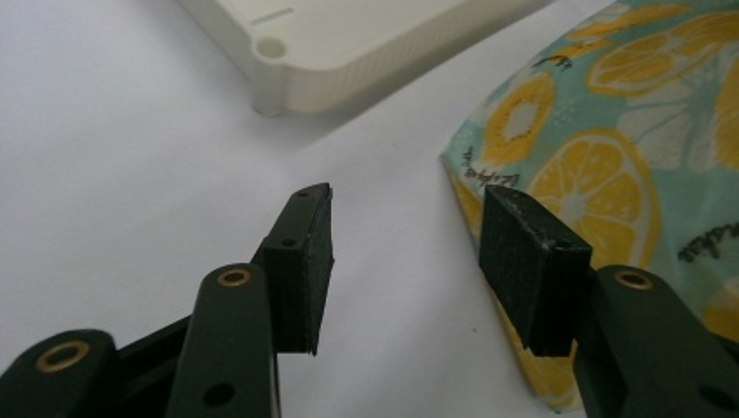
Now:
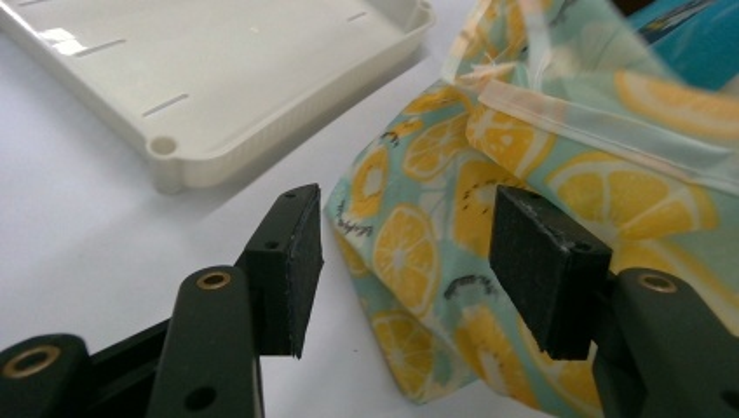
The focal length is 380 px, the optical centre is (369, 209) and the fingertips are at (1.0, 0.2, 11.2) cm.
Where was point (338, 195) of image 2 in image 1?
[464, 141]
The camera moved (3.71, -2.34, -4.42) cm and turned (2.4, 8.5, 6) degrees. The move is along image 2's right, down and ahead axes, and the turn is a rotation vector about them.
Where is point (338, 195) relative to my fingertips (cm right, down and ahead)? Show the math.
Same point in image 1: (464, 141)
Lens distortion: small
Without the rotation = (464, 141) rotated by (-2.4, -8.5, -6) degrees = (399, 152)
Shift in x = 399 - 338 = 61 px
Pixels from centre = 399 - 369 = 30 px
Depth = (focal length · move right - pixels from centre · move ahead) / shift = (380 · 3.71 - 30 · (-4.42)) / 61 = (1409.8 - (-132.6)) / 61 = 1542.4 / 61 = 25.3 cm
Right of the camera = (x - centre x) · depth / focal length = (338 - 369) · 25.3 / 380 = -2.1 cm
Down from the camera = (y - centre y) · depth / focal length = (195 - 209) · 25.3 / 380 = -0.9 cm
Offset = (right, down, depth) - fingertips = (-2.1, -0.9, 25.3) - (1.0, 0.2, 11.2) = (-3.1, -1.1, 14.1) cm
If I closed now, would that point be between the fingertips? no
